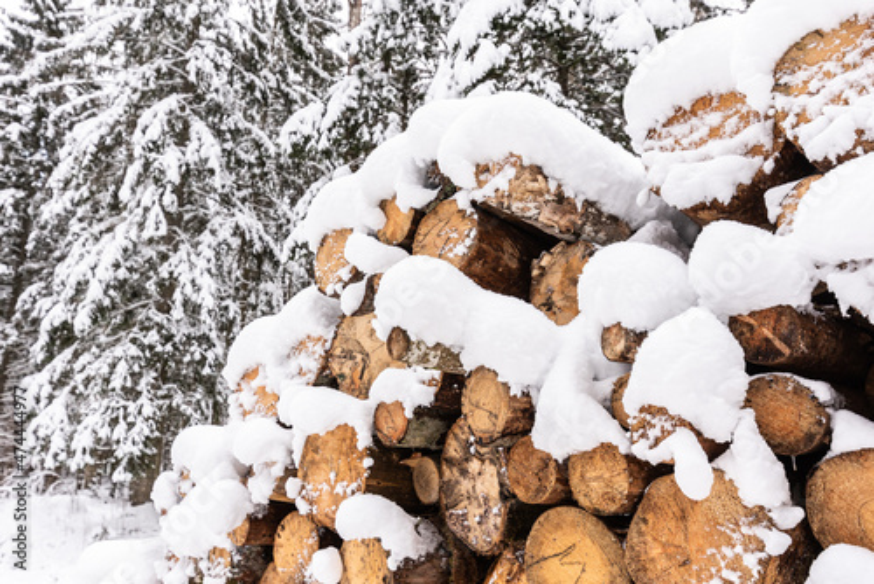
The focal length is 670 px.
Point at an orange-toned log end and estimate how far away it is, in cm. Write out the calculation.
Position in the image: (609, 479)
Opposite edges: (568, 476), (649, 483)
Apparent span = sqrt((649 - 568)^2 + (483 - 476)^2) = 81 px
True span ≈ 20.4 cm
Depth = focal length * true span / apparent span = 670 * 20.4 / 81 = 168.7 cm
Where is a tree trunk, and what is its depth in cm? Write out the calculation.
Position in the image: (479, 247)
Opposite edges: (422, 221), (530, 273)
Apparent span = sqrt((530 - 422)^2 + (273 - 221)^2) = 120 px
True span ≈ 40.0 cm
Depth = focal length * true span / apparent span = 670 * 40.0 / 120 = 223.3 cm
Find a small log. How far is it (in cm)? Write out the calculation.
Position in the image: (546, 205)
Opposite edges: (476, 172), (623, 240)
Apparent span = sqrt((623 - 476)^2 + (240 - 172)^2) = 162 px
True span ≈ 49.6 cm
Depth = focal length * true span / apparent span = 670 * 49.6 / 162 = 205.1 cm
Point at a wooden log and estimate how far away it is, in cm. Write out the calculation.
Position in the image: (728, 128)
Opposite edges: (675, 111), (769, 187)
Apparent span = sqrt((769 - 675)^2 + (187 - 111)^2) = 121 px
True span ≈ 32.3 cm
Depth = focal length * true span / apparent span = 670 * 32.3 / 121 = 178.9 cm
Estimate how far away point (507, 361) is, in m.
1.88
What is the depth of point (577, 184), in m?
2.07
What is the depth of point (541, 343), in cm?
189.7
